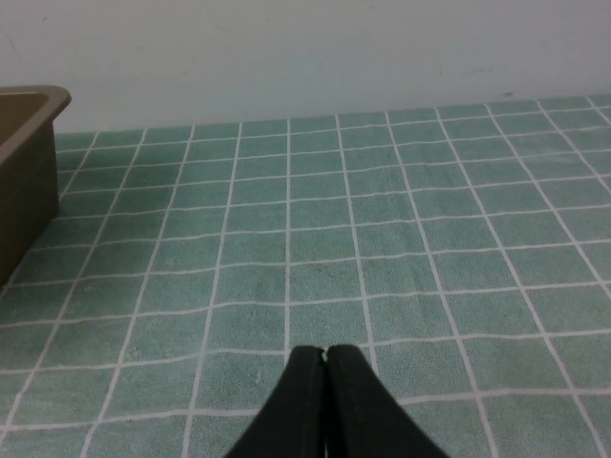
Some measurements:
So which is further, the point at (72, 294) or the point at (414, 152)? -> the point at (414, 152)
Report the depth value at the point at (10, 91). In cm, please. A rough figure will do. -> 44 centimeters
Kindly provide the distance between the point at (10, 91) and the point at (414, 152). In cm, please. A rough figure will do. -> 33 centimeters
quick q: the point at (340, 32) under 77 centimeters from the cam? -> yes
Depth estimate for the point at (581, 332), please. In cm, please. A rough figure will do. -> 31 centimeters
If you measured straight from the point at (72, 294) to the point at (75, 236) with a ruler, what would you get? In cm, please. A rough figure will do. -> 7 centimeters
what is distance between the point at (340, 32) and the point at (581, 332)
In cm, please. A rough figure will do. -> 35 centimeters
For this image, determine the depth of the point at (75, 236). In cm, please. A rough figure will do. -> 44 centimeters
